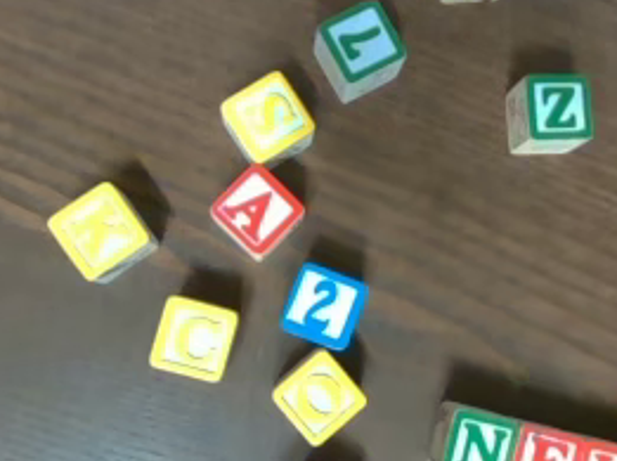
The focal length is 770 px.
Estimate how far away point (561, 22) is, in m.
0.38
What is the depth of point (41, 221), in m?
0.34
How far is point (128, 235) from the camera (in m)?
0.31
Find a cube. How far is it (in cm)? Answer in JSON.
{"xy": [254, 209], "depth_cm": 32.0}
